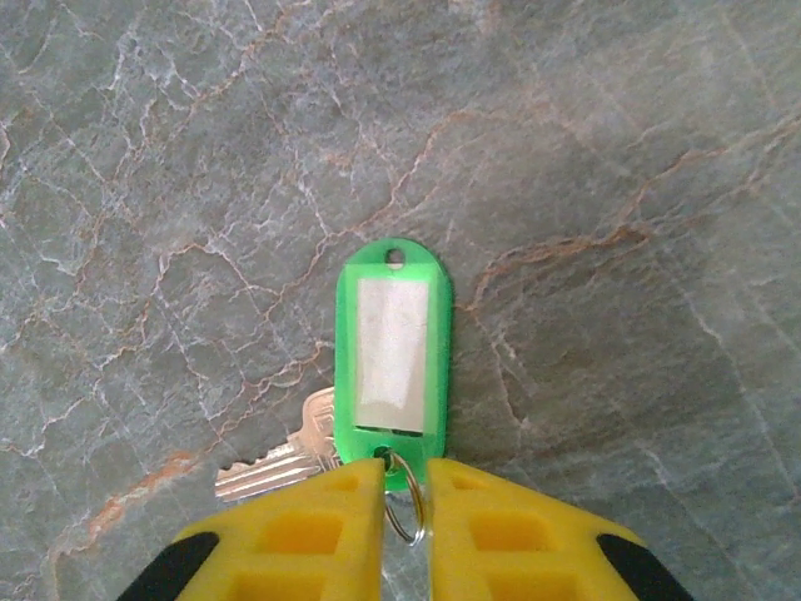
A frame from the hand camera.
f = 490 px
[request] how far till the fingertips are even with the green tag seen at [393, 349]
Round it.
[reply] 1 cm
[request] Give me the in-plane correction for aiming the gripper at the green tag seen at [393, 349]. Round it.
[reply] 0 cm to the left; 2 cm up
[request] What is the distance that the fingertips are from the silvery key seen at [270, 467]? Round it.
[reply] 4 cm
